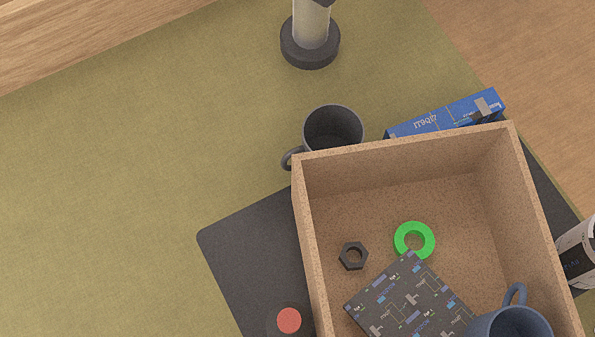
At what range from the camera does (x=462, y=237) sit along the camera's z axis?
0.942 metres

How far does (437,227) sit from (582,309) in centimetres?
23.7

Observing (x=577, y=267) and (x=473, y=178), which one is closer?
(x=577, y=267)

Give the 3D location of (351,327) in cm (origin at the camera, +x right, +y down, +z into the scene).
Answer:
(7.7, 22.8, 89.1)

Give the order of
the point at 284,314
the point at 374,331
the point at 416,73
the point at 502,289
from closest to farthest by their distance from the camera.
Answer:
the point at 284,314
the point at 374,331
the point at 502,289
the point at 416,73

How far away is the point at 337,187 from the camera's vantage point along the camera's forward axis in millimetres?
930

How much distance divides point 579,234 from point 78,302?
28.03 inches

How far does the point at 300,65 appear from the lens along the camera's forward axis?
1.037 m

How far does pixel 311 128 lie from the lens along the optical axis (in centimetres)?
95.4

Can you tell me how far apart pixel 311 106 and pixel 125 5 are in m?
0.339

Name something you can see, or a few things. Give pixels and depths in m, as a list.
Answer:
- mug (511, 319): 0.820 m

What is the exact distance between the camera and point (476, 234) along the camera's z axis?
3.099 ft

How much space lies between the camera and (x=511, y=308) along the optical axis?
0.757 metres

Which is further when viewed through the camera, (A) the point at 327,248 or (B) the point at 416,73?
(B) the point at 416,73

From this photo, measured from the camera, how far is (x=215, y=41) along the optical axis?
1.070 metres

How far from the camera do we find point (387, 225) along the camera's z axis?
3.109 feet

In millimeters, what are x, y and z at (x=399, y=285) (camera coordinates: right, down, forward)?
(144, 165, 877)

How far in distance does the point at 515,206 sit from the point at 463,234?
0.399ft
